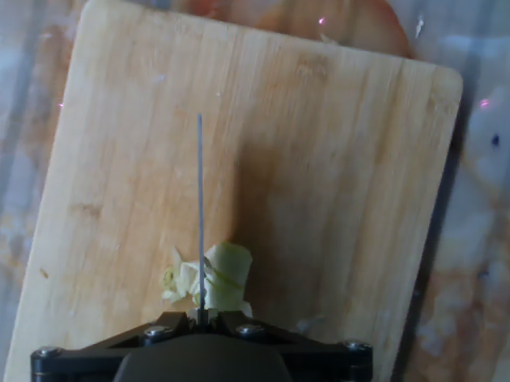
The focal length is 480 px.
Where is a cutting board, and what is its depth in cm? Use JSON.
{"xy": [329, 116], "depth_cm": 29.0}
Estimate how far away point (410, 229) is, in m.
0.289
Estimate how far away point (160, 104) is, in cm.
29.6
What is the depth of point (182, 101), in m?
0.295
